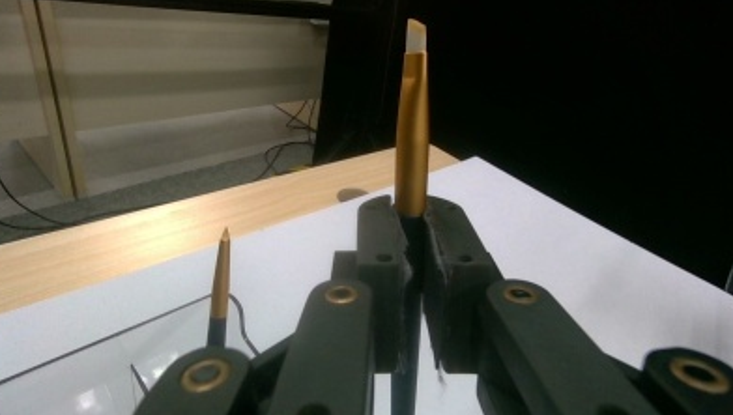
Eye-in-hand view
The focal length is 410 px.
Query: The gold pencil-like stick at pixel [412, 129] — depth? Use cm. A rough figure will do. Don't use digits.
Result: Ten centimetres
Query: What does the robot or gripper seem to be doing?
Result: Gripping a thin, gold-ended stick upright
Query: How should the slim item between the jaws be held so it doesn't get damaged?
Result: Grip it gently but firmly around its shaft, keeping pressure off the tip.
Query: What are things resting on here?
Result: A white sheet on a wooden table
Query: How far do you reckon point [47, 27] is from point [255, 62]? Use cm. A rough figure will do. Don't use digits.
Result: Sixty-nine centimetres
